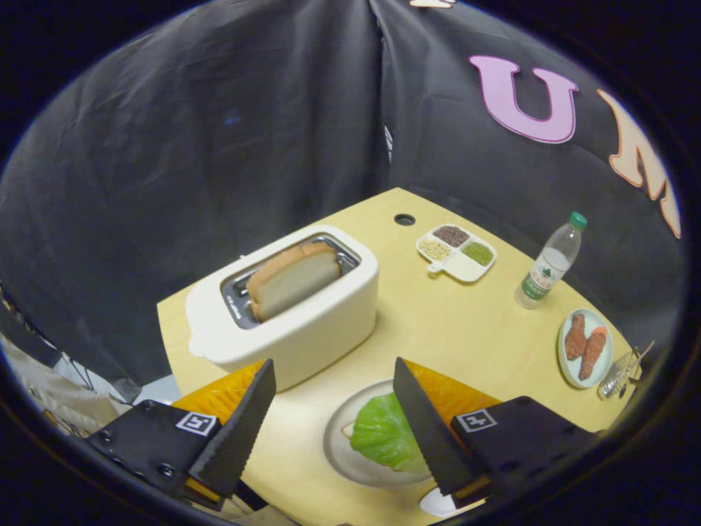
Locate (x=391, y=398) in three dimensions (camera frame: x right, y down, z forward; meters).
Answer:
(0.054, 0.199, 0.259)

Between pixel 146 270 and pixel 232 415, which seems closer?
pixel 232 415

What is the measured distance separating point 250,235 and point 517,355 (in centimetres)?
79.8

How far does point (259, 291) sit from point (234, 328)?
0.05 meters

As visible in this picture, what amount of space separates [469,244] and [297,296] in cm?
43.8

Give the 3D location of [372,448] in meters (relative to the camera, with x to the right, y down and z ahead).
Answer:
(0.029, 0.253, 0.200)

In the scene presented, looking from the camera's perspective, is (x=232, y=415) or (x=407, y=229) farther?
(x=407, y=229)

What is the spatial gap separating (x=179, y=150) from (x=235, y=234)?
1.175 feet

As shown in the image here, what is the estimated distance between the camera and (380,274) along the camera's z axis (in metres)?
0.46

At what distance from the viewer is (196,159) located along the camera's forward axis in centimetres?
48.5

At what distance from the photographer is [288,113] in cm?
54.6

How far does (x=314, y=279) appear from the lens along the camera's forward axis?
0.685 feet

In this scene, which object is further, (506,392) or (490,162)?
(490,162)

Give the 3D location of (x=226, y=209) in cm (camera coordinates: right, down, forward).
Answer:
(-36.7, -18.8, 63.3)

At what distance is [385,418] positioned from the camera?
0.763 feet

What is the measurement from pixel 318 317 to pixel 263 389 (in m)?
0.10

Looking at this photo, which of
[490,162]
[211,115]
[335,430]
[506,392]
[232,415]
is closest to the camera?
[232,415]

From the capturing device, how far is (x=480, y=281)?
43.4 cm

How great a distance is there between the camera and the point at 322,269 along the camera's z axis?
0.21 metres

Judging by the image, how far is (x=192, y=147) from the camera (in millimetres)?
455

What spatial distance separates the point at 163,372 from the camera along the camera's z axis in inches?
31.05

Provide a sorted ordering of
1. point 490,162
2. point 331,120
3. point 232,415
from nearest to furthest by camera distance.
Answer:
point 232,415 < point 490,162 < point 331,120

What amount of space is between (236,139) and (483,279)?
2.388 ft
